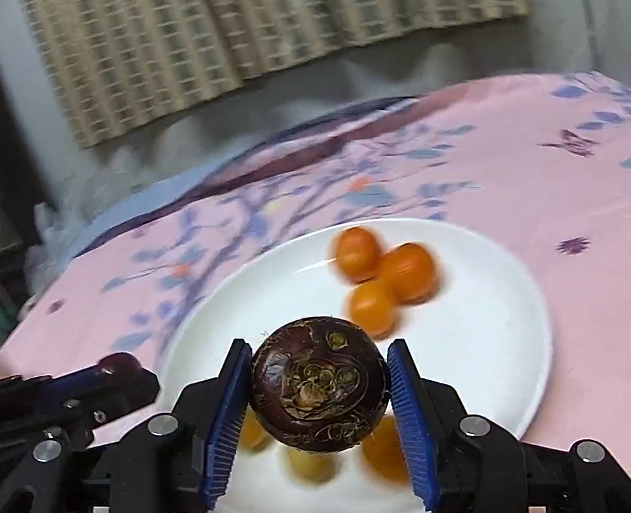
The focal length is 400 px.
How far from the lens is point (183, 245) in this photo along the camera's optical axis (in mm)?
491

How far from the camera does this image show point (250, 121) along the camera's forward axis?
1145mm

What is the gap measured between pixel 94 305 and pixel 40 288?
0.83 meters

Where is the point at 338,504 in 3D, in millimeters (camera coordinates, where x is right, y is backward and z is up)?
(11, -178, -128)

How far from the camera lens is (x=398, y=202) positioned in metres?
0.41

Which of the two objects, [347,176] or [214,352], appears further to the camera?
[347,176]

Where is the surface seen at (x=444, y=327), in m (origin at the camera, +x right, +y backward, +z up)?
(0.086, -0.257, -0.048)

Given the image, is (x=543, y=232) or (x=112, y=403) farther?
(x=543, y=232)

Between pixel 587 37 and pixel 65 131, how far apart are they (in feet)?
5.84

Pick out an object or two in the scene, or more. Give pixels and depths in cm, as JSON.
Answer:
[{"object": "oranges", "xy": [387, 275], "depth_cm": 27.7}]

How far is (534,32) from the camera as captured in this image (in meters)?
0.83

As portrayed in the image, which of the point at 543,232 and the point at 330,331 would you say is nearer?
the point at 330,331

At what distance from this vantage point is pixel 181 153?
4.085 feet

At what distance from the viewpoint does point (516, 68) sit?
898 millimetres

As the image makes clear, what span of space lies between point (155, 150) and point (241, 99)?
14.59 inches

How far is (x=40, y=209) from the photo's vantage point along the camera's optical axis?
121.6 centimetres

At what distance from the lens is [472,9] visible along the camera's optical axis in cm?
74.3

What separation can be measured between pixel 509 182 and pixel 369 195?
0.15m
